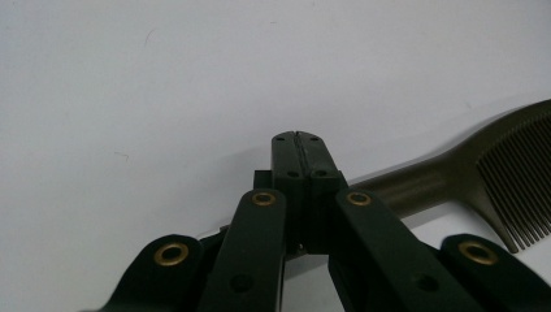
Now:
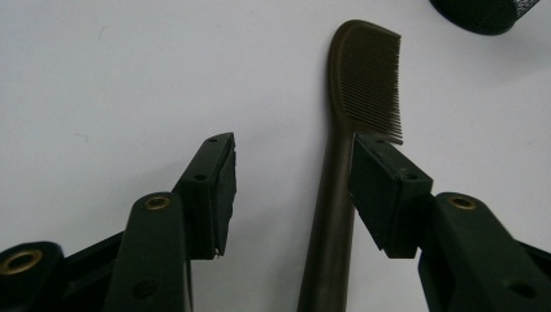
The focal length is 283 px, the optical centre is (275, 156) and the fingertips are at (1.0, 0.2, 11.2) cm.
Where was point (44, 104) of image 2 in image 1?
[88, 119]
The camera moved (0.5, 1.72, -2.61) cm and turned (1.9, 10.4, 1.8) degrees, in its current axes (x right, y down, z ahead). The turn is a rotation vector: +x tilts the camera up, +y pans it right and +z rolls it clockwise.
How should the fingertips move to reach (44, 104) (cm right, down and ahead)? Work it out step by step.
In image 1: (88, 119)
Lens distortion: small
Corrected for the turn = (88, 119) rotated by (-1.9, -10.4, -1.8) degrees = (3, 131)
Disparity in x = 3 - 44 = -41 px
Pixels from centre = 3 - 275 = -272 px
Depth = (focal length * move right - pixels from centre * move ahead) / disparity = (283 * 0.5 - (-272) * (-2.61)) / (-41) = (141.5 - 709.92) / (-41) = -568.42 / (-41) = 13.9 cm
Right of the camera: about -11.5 cm
Down from the camera: about -2.6 cm
Offset = (right, down, depth) - fingertips = (-11.5, -2.6, 13.9) - (1.0, 0.2, 11.2) = (-12.5, -2.8, 2.7) cm
Would the fingertips close on that exact spot? no
